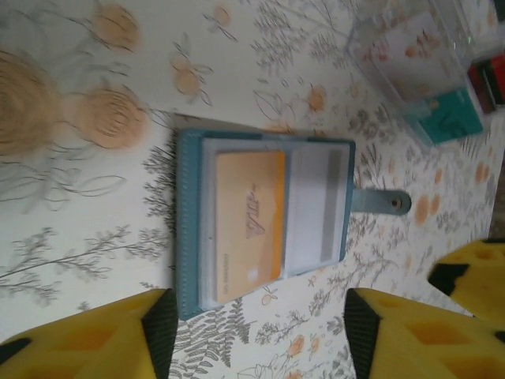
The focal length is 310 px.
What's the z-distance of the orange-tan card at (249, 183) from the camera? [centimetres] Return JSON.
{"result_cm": 17.9}

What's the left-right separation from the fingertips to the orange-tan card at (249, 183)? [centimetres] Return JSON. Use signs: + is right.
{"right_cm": -0.5}

